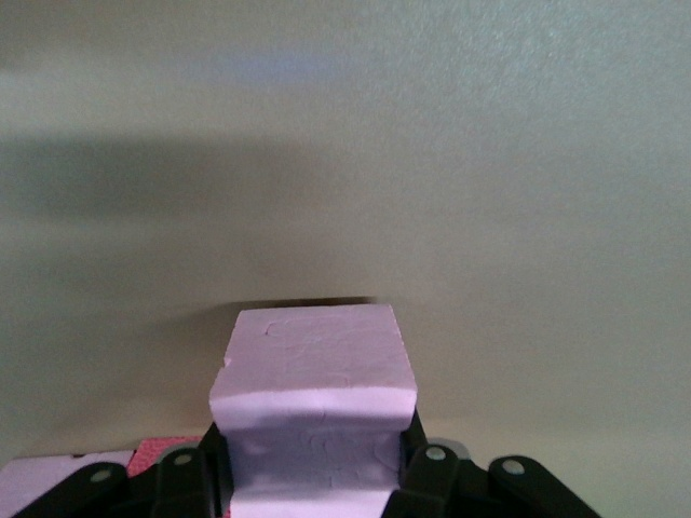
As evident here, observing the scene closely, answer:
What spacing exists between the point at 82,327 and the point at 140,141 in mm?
89

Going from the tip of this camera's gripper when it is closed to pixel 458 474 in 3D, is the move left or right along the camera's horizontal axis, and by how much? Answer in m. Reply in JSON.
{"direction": "right", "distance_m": 0.039}

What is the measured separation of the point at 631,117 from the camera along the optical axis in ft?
0.550

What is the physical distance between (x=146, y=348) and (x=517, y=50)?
0.200 meters

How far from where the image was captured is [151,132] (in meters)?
0.159

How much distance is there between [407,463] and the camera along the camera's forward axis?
121mm

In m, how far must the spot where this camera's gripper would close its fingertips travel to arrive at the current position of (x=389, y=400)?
0.050

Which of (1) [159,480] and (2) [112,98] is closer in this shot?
(1) [159,480]

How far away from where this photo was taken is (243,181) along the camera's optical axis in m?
0.167

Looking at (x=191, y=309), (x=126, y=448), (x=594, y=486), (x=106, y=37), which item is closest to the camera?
(x=106, y=37)

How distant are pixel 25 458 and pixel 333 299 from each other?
0.179 metres

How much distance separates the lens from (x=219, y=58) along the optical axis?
0.494ft

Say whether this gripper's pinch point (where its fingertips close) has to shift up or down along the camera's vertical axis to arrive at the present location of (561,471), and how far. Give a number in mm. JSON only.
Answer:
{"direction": "down", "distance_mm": 60}

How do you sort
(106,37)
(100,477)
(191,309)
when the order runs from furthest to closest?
(191,309), (106,37), (100,477)

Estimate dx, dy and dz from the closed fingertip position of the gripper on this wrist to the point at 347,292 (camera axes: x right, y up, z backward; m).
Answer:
(0.010, 0.045, -0.023)

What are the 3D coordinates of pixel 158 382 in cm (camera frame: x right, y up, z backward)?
(-9.1, -5.8, -19.8)

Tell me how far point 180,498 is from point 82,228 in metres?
0.125

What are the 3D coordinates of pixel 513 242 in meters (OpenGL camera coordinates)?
(0.073, 0.008, -0.184)

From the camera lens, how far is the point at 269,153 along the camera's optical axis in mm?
164

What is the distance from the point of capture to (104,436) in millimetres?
208

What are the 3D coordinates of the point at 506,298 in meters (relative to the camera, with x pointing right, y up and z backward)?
(0.074, -0.018, -0.194)

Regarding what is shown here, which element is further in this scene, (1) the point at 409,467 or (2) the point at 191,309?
(2) the point at 191,309

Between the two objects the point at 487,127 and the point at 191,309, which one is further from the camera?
the point at 191,309

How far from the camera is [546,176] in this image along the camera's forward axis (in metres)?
0.174

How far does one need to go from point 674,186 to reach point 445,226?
0.332 ft

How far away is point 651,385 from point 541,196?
12.8 cm

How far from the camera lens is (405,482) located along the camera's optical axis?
101mm
